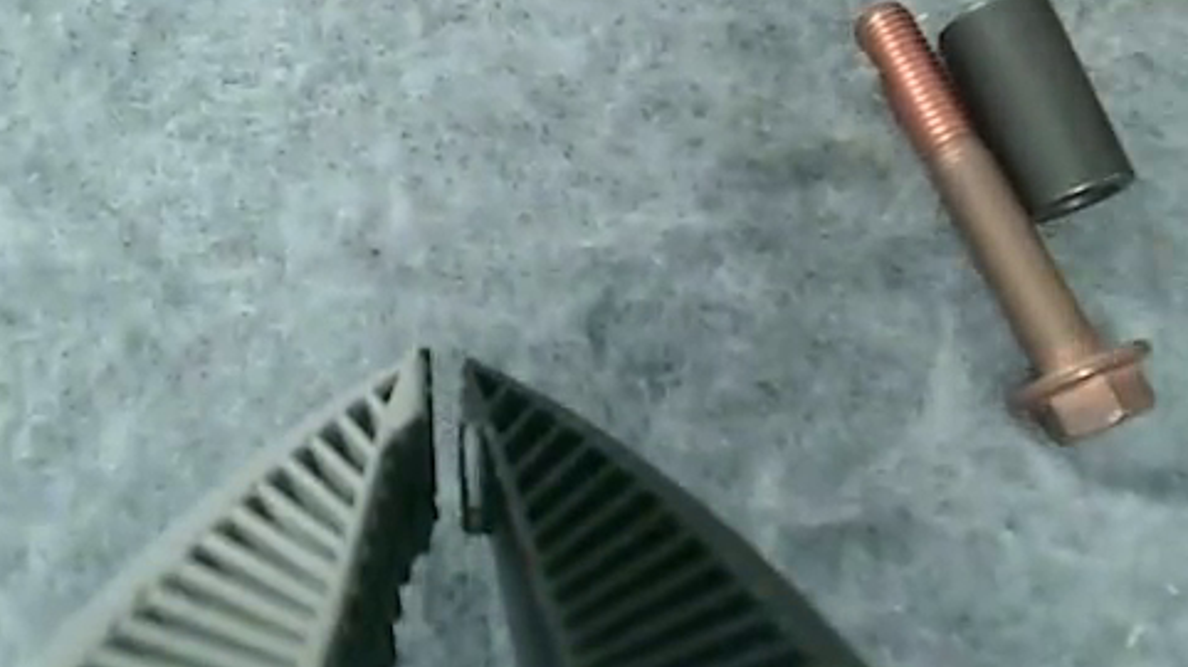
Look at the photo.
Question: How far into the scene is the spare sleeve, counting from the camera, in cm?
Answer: 17.3

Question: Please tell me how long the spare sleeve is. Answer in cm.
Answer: 3.6

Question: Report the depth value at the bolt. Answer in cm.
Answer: 17.1

